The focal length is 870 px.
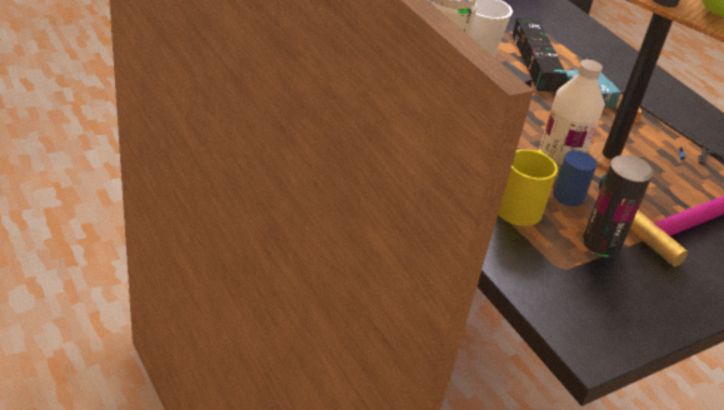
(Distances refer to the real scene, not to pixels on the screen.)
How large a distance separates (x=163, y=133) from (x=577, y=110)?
586mm

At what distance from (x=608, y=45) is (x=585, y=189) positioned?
0.53 m

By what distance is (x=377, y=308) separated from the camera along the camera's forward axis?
787 mm

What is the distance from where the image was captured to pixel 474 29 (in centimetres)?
140.6

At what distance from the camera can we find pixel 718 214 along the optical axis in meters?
1.21

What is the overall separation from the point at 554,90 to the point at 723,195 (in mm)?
329

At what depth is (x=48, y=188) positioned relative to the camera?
2.19 m

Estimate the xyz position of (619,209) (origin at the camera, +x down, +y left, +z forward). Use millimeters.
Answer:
(5, -322, 1066)

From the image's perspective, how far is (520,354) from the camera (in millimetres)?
1939

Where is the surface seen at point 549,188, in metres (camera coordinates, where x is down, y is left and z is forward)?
(-0.022, -0.246, 1.124)

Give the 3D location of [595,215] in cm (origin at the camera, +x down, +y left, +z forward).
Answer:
(1.4, -30.0, 109.7)

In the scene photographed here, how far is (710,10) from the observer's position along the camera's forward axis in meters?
1.10

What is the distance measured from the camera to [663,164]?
4.308ft

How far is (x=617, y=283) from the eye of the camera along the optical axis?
1085 mm

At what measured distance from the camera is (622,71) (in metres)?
1.53
